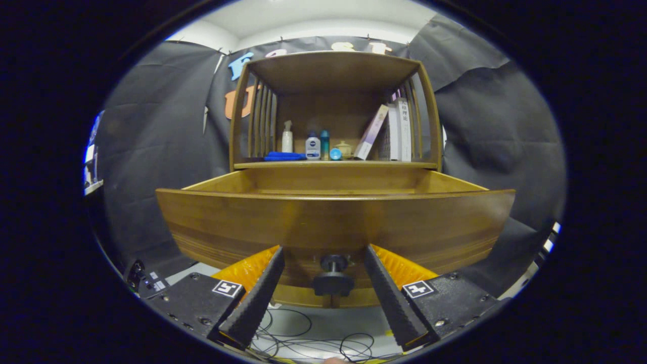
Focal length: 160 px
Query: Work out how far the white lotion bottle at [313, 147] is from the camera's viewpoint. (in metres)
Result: Approx. 0.648 m
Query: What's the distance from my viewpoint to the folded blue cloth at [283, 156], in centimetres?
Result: Approx. 55.7 cm
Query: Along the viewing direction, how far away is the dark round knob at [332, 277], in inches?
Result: Approx. 4.0 in
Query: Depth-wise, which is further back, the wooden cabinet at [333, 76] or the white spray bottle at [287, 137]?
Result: The white spray bottle
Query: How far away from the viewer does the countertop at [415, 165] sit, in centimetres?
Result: Approx. 34.8 cm
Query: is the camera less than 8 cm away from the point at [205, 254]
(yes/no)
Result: No
